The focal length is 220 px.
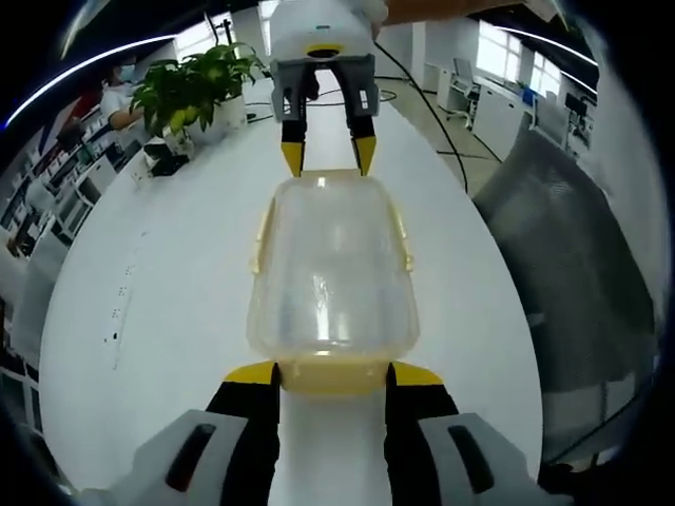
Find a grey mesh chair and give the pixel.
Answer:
(571, 274)

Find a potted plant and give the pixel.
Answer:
(195, 90)

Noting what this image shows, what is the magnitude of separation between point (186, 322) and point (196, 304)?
27mm

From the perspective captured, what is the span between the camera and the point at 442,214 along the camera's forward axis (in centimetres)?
29.6

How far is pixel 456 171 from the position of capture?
171.1cm

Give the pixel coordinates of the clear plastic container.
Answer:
[330,274]

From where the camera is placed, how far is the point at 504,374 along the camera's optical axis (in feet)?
0.547

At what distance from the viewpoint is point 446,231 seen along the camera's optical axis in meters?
0.278

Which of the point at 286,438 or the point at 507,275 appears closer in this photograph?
the point at 286,438

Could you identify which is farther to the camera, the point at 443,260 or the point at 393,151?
the point at 393,151

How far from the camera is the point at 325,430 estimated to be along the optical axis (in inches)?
6.30

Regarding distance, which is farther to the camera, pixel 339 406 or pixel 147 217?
pixel 147 217

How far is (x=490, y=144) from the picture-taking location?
1.868 metres

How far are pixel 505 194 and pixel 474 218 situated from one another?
7.4cm

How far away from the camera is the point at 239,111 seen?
0.475 metres

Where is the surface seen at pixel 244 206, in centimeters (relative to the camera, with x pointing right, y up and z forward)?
(-14.2, 8.9, 33.0)

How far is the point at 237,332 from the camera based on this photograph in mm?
217

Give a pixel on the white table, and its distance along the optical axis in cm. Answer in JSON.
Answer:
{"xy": [157, 295], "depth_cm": 24.6}

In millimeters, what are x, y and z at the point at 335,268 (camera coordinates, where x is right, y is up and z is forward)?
(2, -6, 210)

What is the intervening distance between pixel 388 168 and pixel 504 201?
0.212 meters

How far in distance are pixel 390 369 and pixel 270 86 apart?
4.466ft
